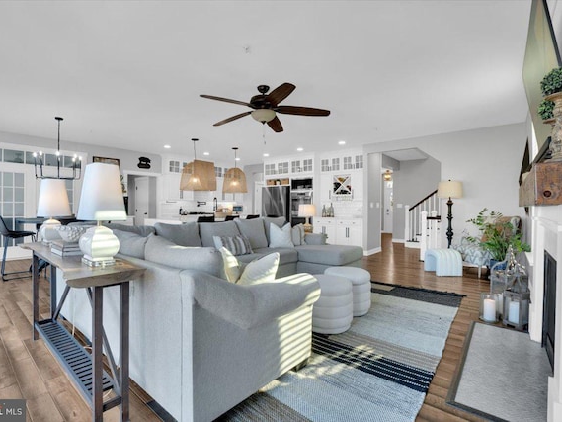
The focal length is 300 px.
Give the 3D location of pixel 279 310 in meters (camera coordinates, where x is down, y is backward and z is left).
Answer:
(0.58, -1.72, 0.01)

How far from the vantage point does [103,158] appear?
7.02 m

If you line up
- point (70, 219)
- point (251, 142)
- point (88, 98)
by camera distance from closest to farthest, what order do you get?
point (88, 98) → point (70, 219) → point (251, 142)

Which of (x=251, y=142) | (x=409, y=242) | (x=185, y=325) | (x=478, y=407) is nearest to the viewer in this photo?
(x=185, y=325)

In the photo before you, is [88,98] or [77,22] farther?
[88,98]

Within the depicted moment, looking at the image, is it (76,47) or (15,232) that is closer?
(76,47)

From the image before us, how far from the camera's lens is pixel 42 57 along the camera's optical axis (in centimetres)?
290

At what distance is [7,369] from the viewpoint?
202cm

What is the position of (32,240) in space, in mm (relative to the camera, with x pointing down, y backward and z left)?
(606, -5956, 5102)

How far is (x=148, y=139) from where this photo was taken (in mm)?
6423

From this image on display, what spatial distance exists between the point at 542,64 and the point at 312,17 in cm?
153

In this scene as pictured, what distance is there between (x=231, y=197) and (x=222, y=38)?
760 centimetres

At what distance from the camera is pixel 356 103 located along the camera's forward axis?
4.24m

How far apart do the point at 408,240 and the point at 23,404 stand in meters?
8.19

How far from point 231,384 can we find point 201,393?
0.64 feet

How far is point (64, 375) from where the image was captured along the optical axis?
1.98 meters

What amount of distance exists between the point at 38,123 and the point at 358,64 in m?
5.52

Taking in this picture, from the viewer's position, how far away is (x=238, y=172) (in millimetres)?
6314

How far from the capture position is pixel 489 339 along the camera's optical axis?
8.52ft

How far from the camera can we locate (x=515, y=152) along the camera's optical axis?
5.31m

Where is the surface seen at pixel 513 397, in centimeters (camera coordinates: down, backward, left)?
(112, -182, -139)

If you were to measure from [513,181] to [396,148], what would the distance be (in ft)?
7.07

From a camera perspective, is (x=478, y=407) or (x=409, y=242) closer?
(x=478, y=407)
